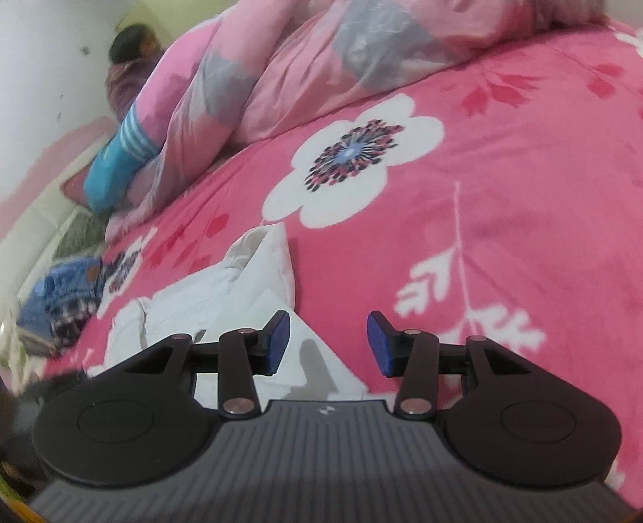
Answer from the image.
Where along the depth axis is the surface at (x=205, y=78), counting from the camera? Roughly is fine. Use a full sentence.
Looking through the camera, the surface at (x=205, y=78) is about 55cm away.
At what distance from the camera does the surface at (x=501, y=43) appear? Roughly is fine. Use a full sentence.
The surface at (x=501, y=43) appears at a camera distance of 34cm.
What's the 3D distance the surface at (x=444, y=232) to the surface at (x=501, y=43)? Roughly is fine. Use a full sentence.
The segment joining the surface at (x=444, y=232) and the surface at (x=501, y=43) has a length of 40cm.
